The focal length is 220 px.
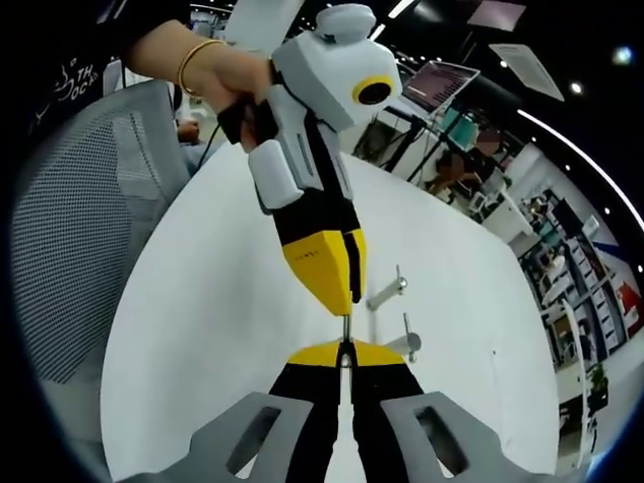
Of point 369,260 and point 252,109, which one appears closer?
point 252,109

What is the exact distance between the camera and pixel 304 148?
105 mm

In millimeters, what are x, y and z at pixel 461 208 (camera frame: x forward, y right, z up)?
(2401, 1839, 444)

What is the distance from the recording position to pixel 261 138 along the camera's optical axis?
0.101 metres

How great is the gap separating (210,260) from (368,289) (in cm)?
19.7

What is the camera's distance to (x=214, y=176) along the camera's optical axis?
0.968 ft

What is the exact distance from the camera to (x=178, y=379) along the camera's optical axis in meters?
0.127

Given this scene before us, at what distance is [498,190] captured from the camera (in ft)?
8.417

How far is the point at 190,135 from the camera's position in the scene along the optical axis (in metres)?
0.625

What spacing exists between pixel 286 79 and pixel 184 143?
31.30 inches

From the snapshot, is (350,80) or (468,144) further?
(468,144)

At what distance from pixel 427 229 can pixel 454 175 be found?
1.962 m

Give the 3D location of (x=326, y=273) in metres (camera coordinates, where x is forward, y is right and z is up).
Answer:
(0.104, 0.002, -0.015)

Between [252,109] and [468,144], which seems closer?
[252,109]

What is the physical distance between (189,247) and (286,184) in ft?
0.601

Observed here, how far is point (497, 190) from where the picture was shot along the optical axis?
8.472ft

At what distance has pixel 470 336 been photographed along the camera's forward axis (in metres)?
0.287
